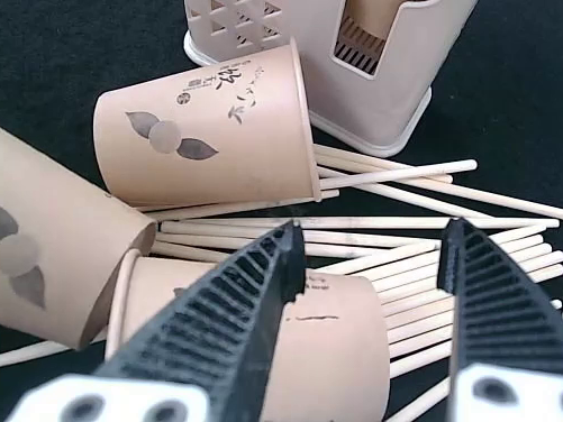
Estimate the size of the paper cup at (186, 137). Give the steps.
Physical size: about 8.9 cm
Edges: (95, 151), (308, 119)
Size in pixels = sqrt((308 - 95)^2 + (151 - 119)^2) = 215 px
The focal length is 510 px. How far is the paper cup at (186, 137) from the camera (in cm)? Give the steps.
Depth = focal length * physical size / size in pixels = 510 * 8.9 / 215 = 21.1 cm
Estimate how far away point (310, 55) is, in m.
0.233
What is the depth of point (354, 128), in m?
0.258
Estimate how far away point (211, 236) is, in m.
0.229
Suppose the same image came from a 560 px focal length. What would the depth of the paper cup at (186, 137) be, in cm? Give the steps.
Depth = focal length * physical size / size in pixels = 560 * 8.9 / 215 = 23.2 cm
